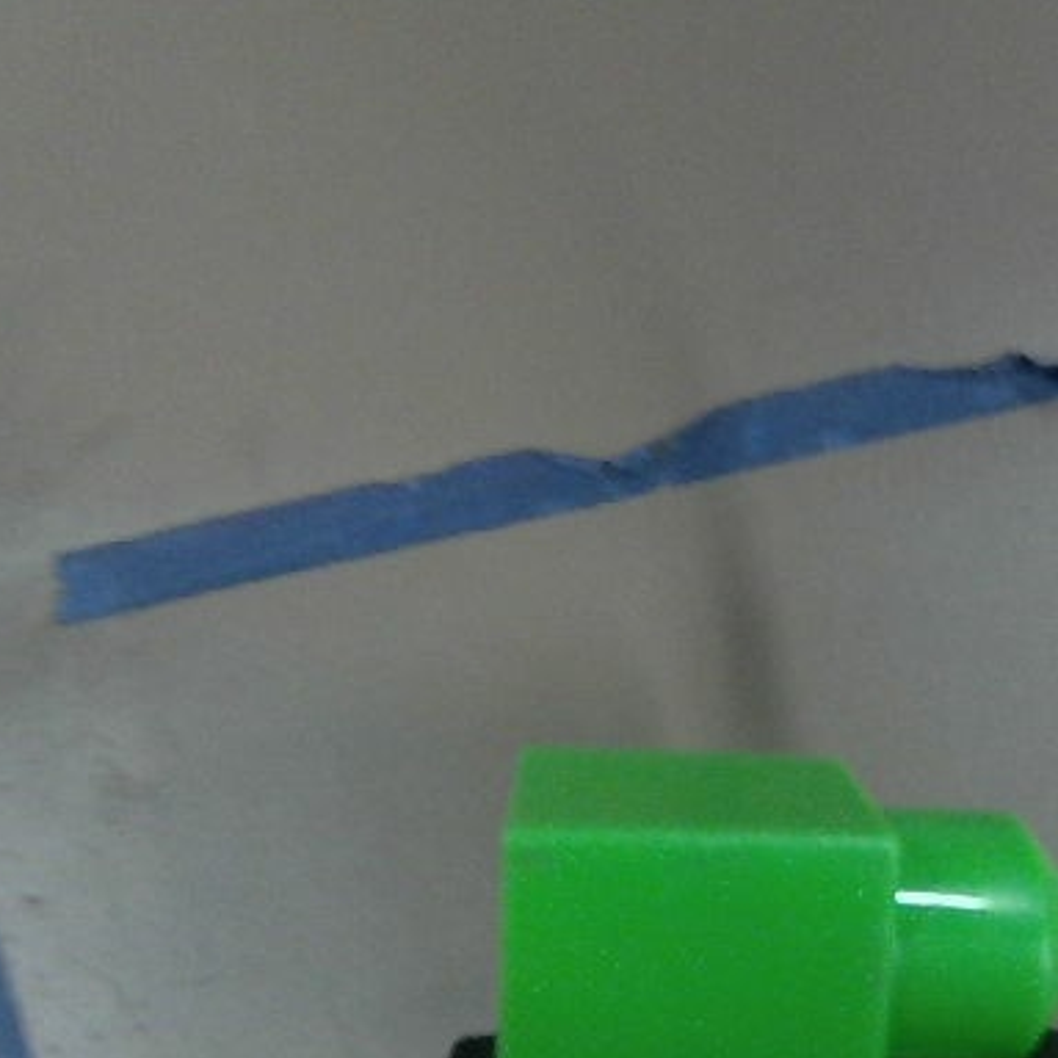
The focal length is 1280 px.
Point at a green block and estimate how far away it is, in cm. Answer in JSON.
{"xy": [733, 940], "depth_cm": 12.4}
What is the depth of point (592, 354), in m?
0.18
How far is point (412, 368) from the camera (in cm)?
18.5
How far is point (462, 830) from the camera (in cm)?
19.2
